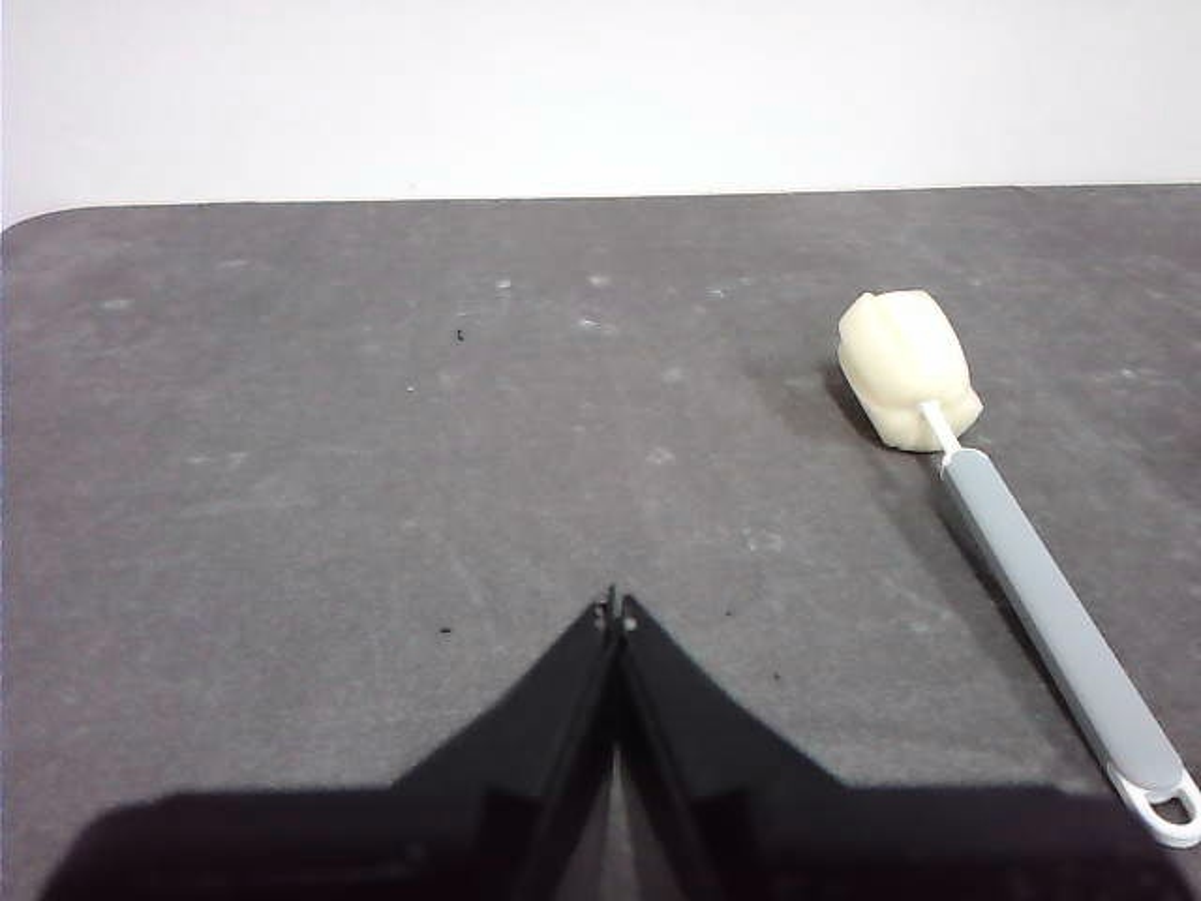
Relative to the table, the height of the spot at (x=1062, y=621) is 1.7 cm.
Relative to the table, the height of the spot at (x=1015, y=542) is 2.1 cm.
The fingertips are 11.9 cm off the table.
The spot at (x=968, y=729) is 0.0 cm above the table.
